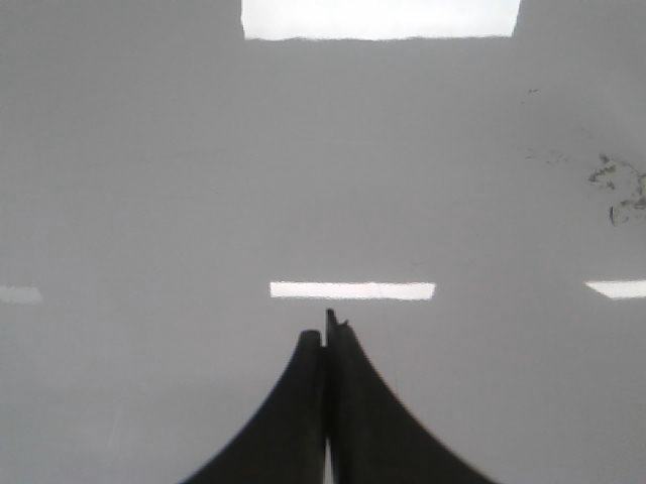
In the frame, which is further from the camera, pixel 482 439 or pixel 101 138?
pixel 101 138

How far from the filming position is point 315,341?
0.354 feet

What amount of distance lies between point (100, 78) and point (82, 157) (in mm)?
69

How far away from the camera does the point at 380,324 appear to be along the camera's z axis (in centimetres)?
37.2

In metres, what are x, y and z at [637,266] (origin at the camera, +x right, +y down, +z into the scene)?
(0.241, 0.028, 0.381)

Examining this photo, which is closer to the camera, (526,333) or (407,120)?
(526,333)

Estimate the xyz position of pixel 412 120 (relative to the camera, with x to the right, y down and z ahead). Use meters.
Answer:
(0.075, -0.089, 0.404)

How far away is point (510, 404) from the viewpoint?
361mm

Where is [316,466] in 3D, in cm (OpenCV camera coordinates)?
(0.0, 3.0, 6.4)

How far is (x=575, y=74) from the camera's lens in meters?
0.410

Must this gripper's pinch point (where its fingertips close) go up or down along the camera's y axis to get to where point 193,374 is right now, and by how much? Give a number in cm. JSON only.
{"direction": "down", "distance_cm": 7.3}

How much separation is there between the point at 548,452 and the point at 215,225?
0.961ft

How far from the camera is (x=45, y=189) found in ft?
1.287

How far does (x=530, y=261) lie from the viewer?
0.382 meters

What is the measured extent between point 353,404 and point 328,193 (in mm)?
317

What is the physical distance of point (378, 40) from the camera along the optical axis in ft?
1.363

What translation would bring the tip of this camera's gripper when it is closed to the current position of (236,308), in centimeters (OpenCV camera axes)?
(-6.6, 2.6, 25.7)

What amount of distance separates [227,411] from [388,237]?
0.175 meters

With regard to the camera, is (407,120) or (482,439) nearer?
(482,439)

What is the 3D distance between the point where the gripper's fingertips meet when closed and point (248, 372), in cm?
26.4

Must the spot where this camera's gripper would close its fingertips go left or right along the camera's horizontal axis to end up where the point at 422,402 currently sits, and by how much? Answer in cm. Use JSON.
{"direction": "right", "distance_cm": 7.1}

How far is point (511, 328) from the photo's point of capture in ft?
1.221

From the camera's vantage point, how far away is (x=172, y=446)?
0.354 m

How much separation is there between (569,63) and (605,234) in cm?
14.4

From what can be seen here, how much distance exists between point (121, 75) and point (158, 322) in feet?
0.668
